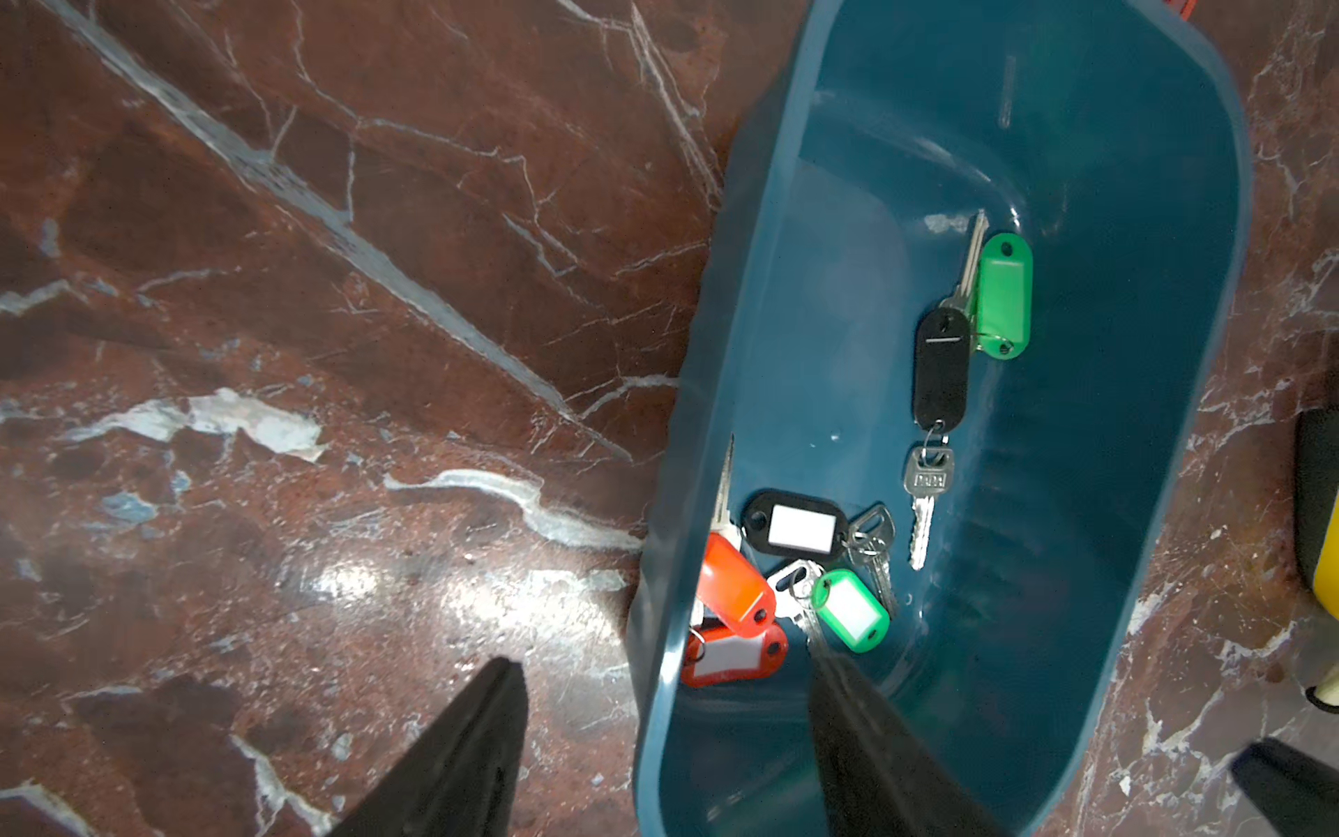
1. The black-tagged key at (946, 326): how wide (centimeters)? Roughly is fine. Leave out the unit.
2
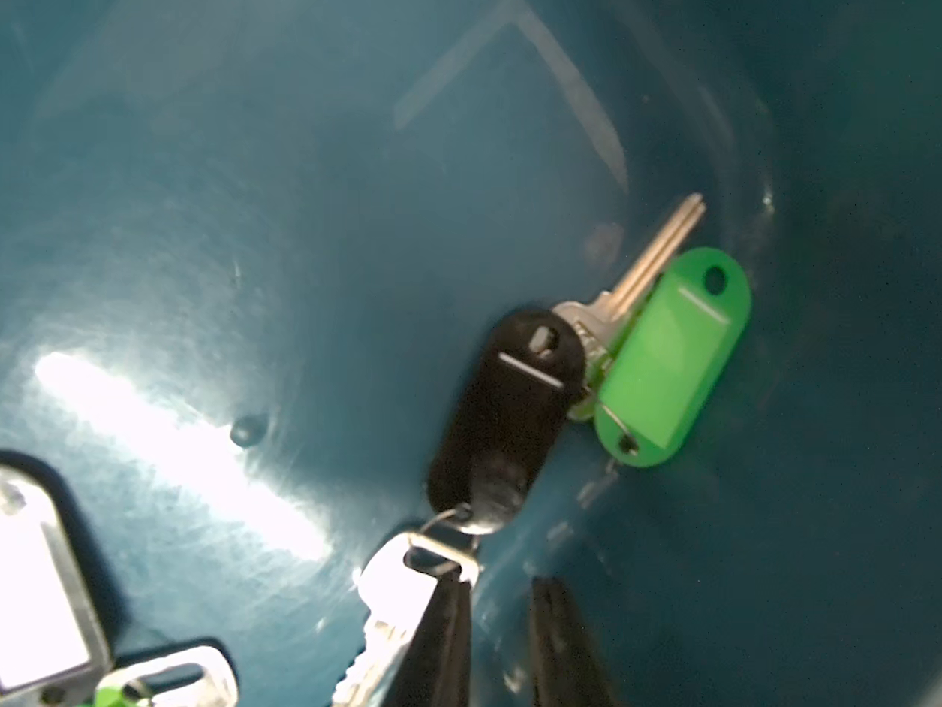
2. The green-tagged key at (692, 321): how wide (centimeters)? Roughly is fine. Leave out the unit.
2
